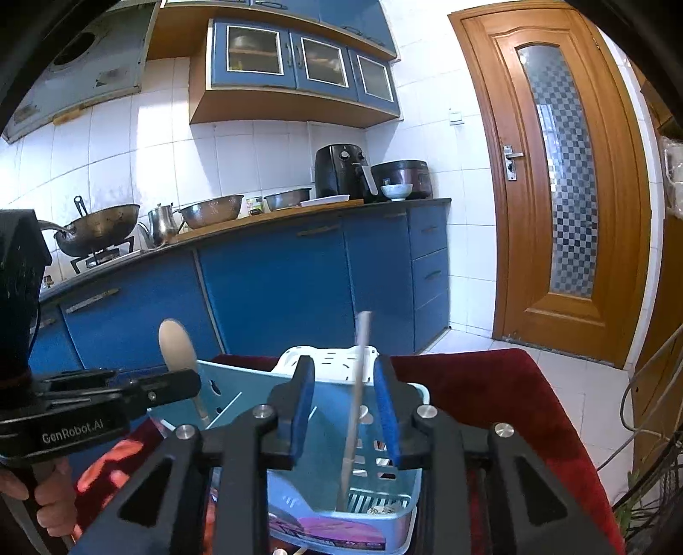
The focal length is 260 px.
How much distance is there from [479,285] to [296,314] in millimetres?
1077

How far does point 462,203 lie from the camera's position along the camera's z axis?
1.246 m

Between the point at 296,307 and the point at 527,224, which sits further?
the point at 527,224

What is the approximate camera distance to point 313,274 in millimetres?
792

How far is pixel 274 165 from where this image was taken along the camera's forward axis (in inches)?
45.29

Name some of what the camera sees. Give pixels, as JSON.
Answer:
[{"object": "pale chopstick", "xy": [356, 401]}]

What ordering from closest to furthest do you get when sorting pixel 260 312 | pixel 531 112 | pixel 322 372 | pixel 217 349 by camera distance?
pixel 322 372
pixel 217 349
pixel 260 312
pixel 531 112

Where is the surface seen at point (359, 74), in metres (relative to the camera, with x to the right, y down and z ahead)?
(0.090, -1.166, 1.006)

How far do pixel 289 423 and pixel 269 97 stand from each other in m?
1.162

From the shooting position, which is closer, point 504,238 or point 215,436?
point 215,436

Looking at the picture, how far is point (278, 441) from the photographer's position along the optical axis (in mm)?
69

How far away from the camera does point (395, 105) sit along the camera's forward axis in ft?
4.031

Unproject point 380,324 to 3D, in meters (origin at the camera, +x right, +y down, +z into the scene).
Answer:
(0.157, 0.113, 1.061)

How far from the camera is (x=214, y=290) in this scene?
592 mm

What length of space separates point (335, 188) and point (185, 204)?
2.134 ft

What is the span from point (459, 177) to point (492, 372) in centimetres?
123.1

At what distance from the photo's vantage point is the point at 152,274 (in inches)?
18.80

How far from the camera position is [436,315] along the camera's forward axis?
1.400 meters
